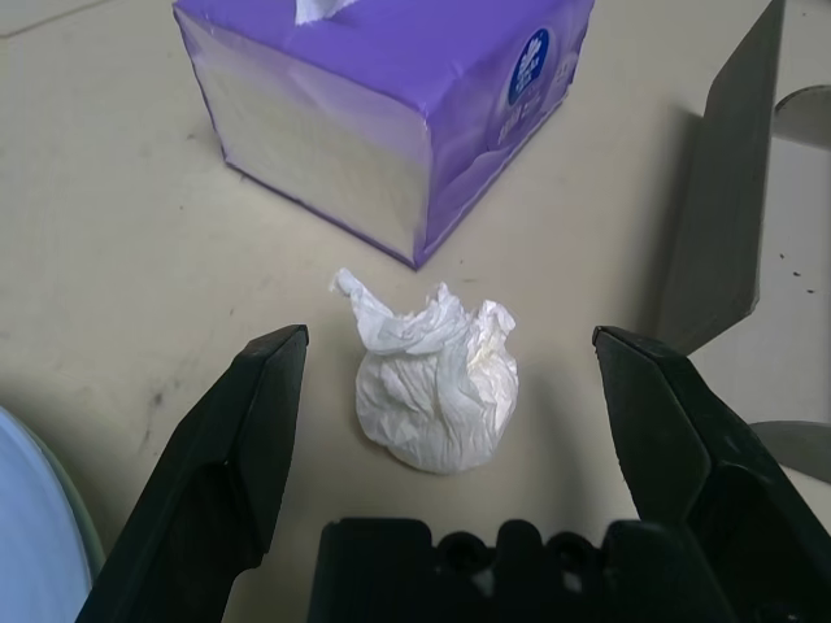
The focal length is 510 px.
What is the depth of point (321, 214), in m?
0.19
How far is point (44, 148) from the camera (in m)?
0.21
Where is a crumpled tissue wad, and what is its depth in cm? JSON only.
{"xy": [439, 386], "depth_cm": 12.0}
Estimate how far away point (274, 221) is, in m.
0.19
